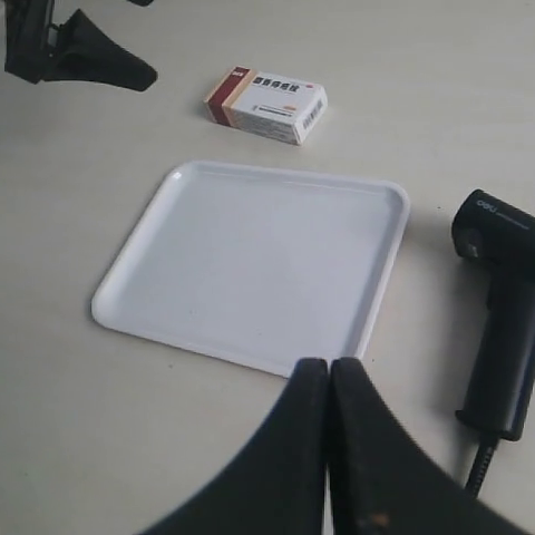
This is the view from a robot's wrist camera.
<question>Identify the one nearer the gripper fingertips: the tray at <251, 262> or the scanner at <523, 302>.</question>
<answer>Nearer: the scanner</answer>
